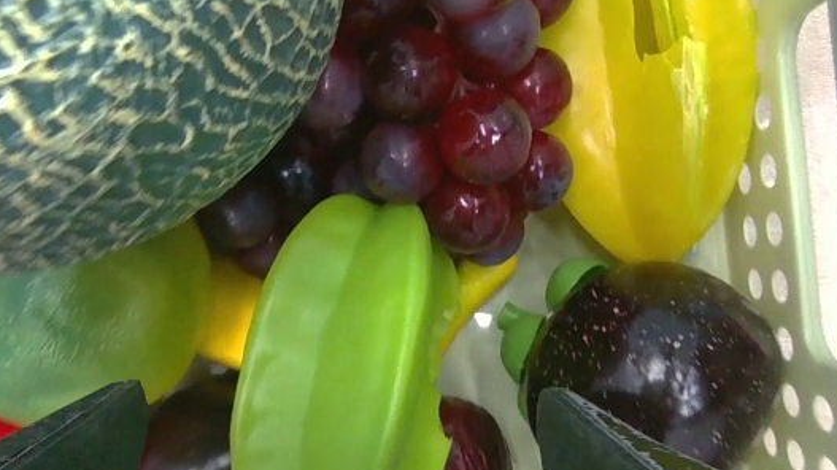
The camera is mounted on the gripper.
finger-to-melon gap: 9.6 cm
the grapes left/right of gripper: right
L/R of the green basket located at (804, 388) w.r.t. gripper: right
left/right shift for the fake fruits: 7.7 cm to the right
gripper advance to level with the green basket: 1.2 cm
